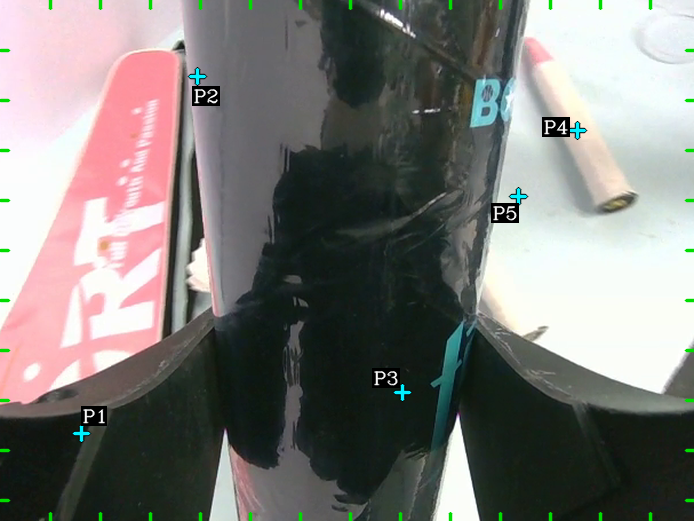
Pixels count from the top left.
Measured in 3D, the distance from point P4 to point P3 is thirty-seven centimetres.
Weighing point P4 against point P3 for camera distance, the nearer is point P3.
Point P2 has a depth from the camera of nine centimetres.
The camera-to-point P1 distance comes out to seven centimetres.
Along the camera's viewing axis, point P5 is thirty-nine centimetres out.
